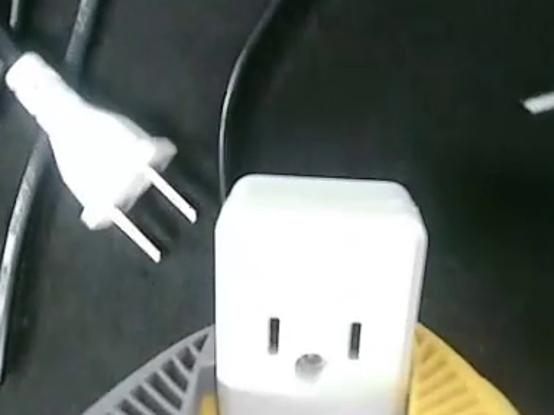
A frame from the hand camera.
In camera coordinates, the white outlet socket located at column 320, row 318 has a depth of 10.5 cm.
The depth at the point at column 358, row 126 is 14.2 cm.
The loose white two-prong plug located at column 90, row 164 is at a depth of 14.0 cm.
Looking through the camera, the point at column 314, row 305 is about 10.4 cm away.
The camera sees the point at column 353, row 127 at a depth of 14.3 cm.
The distance from the camera to the point at column 544, row 300 is 14.0 cm.
From the lens, the point at column 430, row 263 is about 14.4 cm away.
The point at column 530, row 45 is at a depth of 13.4 cm.
